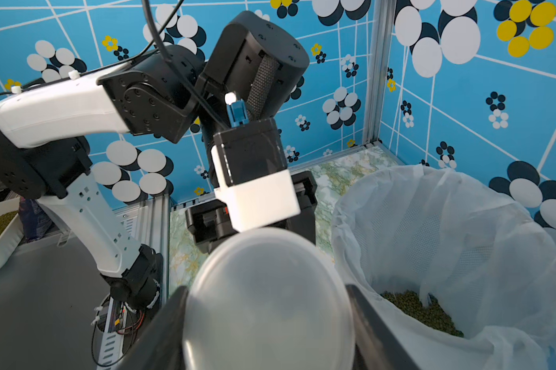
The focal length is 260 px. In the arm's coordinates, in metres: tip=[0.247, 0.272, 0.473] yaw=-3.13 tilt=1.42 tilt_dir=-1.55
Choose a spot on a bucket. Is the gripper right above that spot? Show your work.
Bucket: pixel (459, 213)
Spot straight below the gripper: (259, 301)
Offset right in the picture: about 0.272 m
Offset up in the picture: about 0.220 m
Picture right, in the arm's axes = (cos(yaw), sin(yaw)) = (cos(-3.13), sin(-3.13)) = (-1.000, -0.012)
Picture up, in the arm's axes = (-sin(yaw), cos(yaw)) = (0.012, -1.000)
Move = offset right * picture right + offset up * picture up = 0.272 * (-1.000, -0.012) + 0.220 * (0.012, -1.000) = (-0.269, -0.223) m
New position = tip + move = (0.247, 0.272) + (-0.269, -0.223) = (-0.022, 0.049) m
Distance to move = sqrt((-0.269)^2 + (-0.223)^2) = 0.349 m
Lined up (within 0.02 m)? 0.349 >= 0.02, so no
